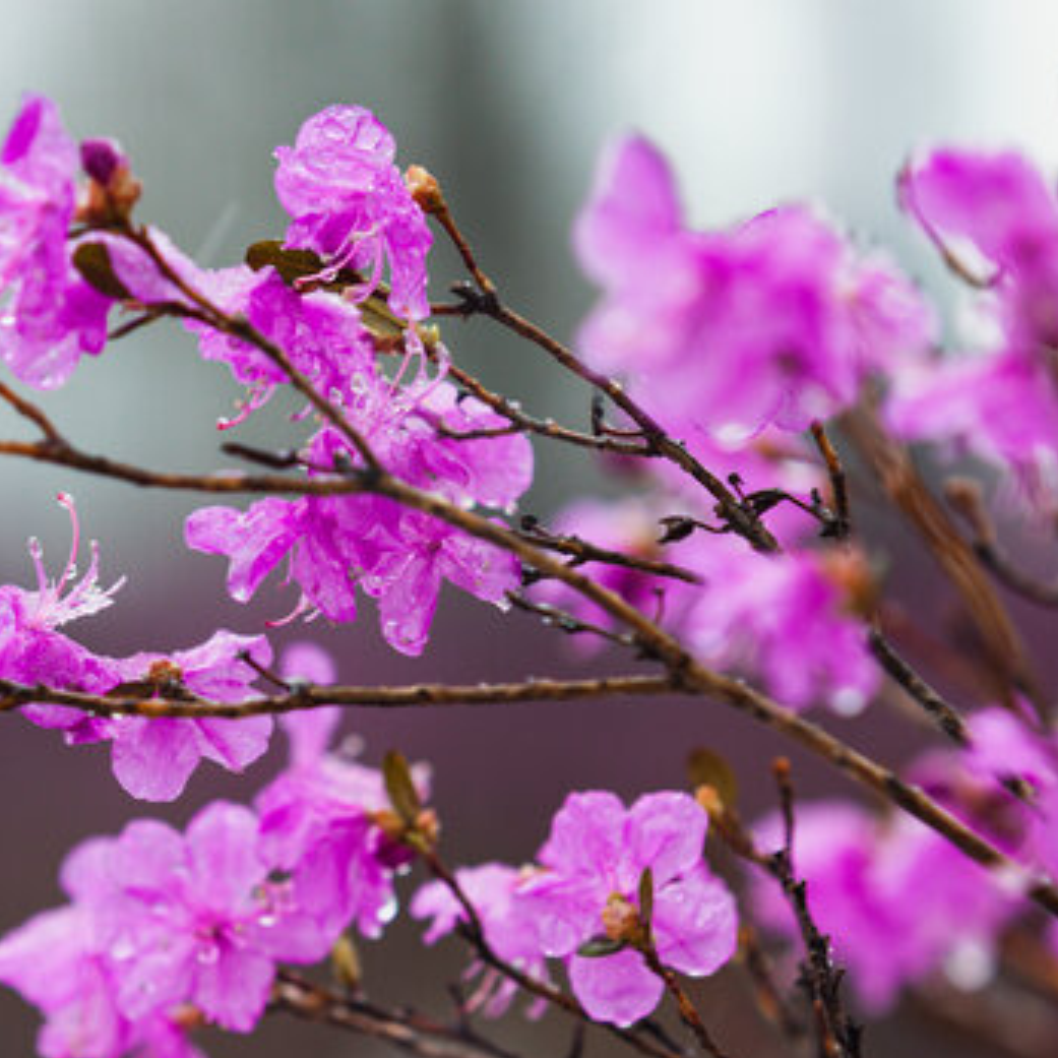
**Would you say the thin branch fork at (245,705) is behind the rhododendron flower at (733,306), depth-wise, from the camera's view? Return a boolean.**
True

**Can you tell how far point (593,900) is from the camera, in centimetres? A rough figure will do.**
Close to 44 cm.

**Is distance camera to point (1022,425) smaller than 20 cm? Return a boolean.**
False

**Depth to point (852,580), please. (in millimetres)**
Estimated at 320 mm.

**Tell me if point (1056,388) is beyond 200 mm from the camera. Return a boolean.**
True

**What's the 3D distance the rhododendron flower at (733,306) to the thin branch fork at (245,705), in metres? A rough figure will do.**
About 0.11 m apart.

